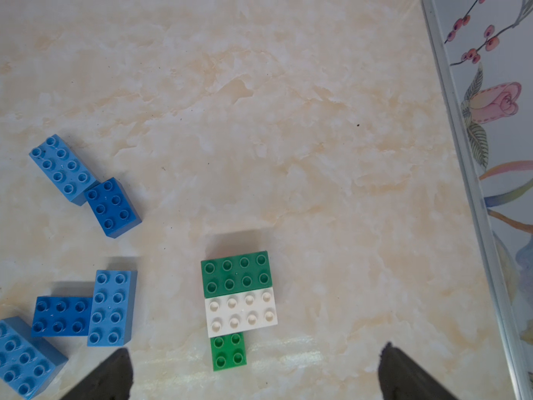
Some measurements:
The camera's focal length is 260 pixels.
### Hey, is the green lego brick at (241, 273) more than 8.8 centimetres away from the gripper's fingertips if you measure in a straight line?
yes

### which way from the jaws is the white lego brick at (241, 311) in the image, right or left?
left

